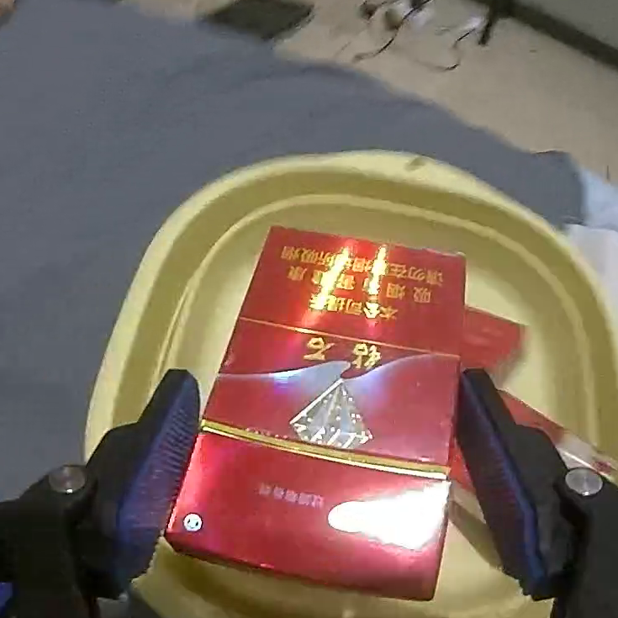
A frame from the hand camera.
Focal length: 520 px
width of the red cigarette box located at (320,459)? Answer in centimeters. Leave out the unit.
5.3
